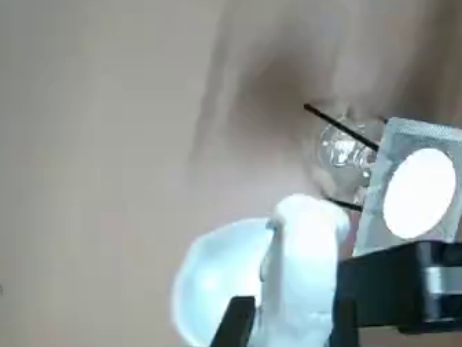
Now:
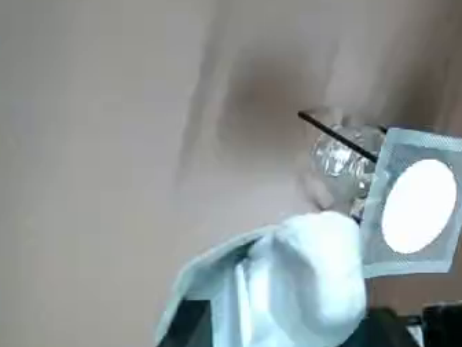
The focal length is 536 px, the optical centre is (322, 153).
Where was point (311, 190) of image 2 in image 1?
[316, 179]
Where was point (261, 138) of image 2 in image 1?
[269, 128]
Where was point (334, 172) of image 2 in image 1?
[339, 163]
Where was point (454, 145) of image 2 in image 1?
[453, 134]
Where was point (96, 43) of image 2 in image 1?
[115, 37]
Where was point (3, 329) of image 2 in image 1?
[27, 306]
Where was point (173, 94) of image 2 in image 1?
[186, 85]
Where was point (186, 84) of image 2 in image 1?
[198, 76]
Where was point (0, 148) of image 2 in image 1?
[26, 135]
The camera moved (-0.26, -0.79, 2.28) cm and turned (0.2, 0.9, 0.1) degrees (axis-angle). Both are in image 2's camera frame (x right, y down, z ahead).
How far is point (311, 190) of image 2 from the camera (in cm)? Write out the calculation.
Same point in image 1: (316, 179)
Lens distortion: small
Without the rotation = (316, 179) rotated by (-0.2, -0.9, -0.1) degrees = (308, 181)
Disparity in y = 181 - 190 = -9 px, too small to triangulate
Depth by eye ≈ 53.5 cm
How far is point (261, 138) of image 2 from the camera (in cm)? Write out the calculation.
Same point in image 1: (269, 128)
Lens distortion: small
Without the rotation = (269, 128) rotated by (-0.2, -0.9, -0.1) degrees = (260, 130)
Disparity in y = 130 - 138 = -8 px, too small to triangulate
Depth by eye ≈ 48.7 cm
